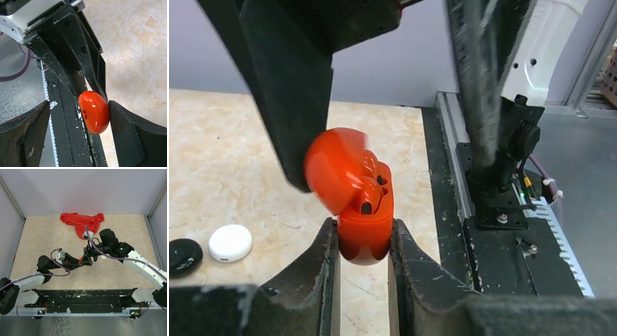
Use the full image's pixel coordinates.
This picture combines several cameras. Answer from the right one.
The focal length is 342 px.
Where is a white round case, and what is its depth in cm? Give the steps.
Pixel: (231, 243)
Edge pixels: (208, 243), (252, 243)
Apparent size = 252 - 208 = 44 px
Real size: about 4.8 cm
Depth = focal length * real size / apparent size = 342 * 4.8 / 44 = 37.3 cm
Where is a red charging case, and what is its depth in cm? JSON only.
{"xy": [362, 232], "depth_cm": 11.2}
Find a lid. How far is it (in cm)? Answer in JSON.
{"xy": [333, 168], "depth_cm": 11.8}
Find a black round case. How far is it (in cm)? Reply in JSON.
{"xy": [179, 257], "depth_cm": 36.7}
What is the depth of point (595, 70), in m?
0.69
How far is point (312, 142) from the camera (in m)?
0.14
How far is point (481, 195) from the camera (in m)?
0.49
